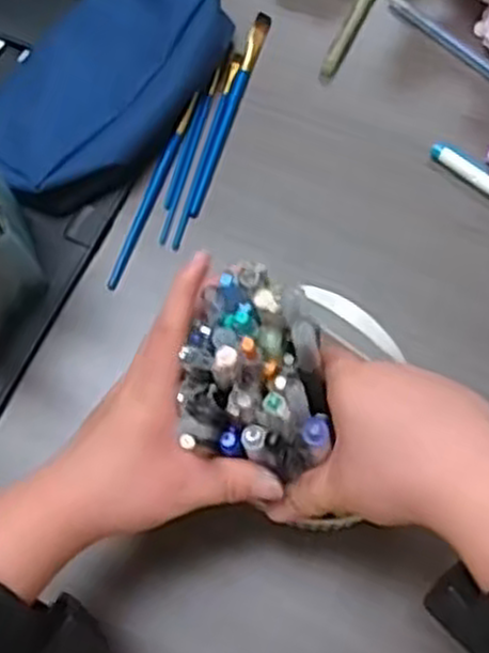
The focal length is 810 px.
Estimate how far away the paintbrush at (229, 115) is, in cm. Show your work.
Opposite edges: (267, 15), (191, 216)
Physical span across the view ~ 15.8 cm
Span in pixels = sqrt((267 - 191)**2 + (216 - 15)**2) = 215 px
Depth = focal length * physical span / span in pixels = 810 * 15.8 / 215 = 59.5 cm
